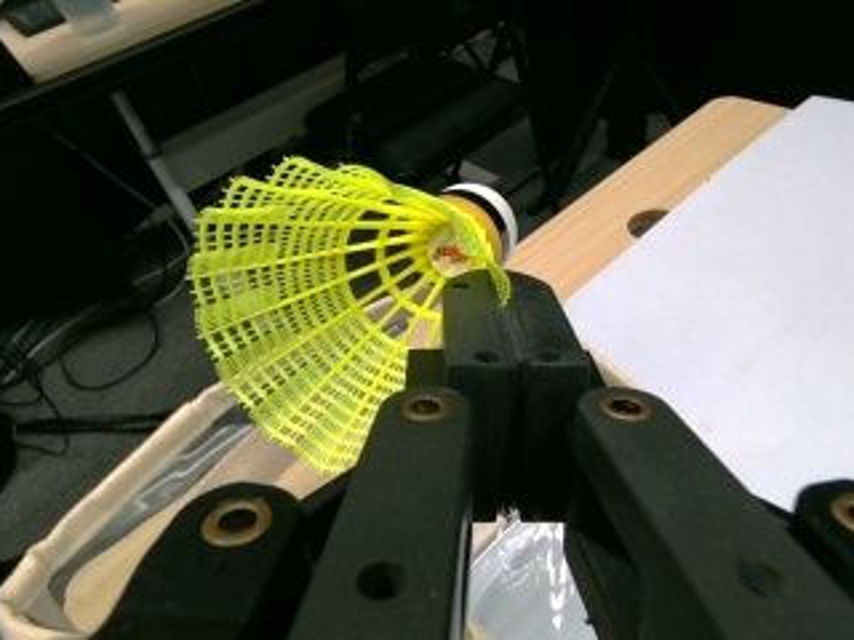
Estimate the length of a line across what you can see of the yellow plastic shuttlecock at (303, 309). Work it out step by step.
True size ≈ 6.9 cm
Endpoints: (230, 391), (413, 189)
Size in the image = √((413 - 230)² + (391 - 189)²) = 273 px
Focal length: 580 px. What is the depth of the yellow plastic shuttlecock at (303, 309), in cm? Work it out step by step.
Depth = focal length × true size / size in the image = 580 × 6.9 / 273 = 14.7 cm
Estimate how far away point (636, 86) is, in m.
1.491
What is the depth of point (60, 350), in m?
1.544
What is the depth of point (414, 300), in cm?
16.8
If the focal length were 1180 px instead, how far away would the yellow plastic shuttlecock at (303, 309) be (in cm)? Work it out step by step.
Depth = focal length × true size / size in the image = 1180 × 6.9 / 273 = 29.8 cm
